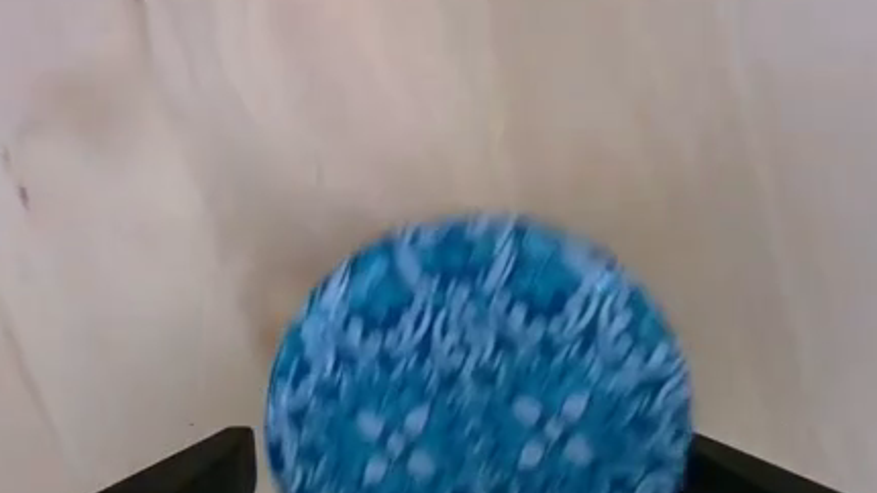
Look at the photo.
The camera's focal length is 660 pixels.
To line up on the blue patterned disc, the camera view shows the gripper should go up.
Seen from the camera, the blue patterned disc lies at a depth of 95 millimetres.
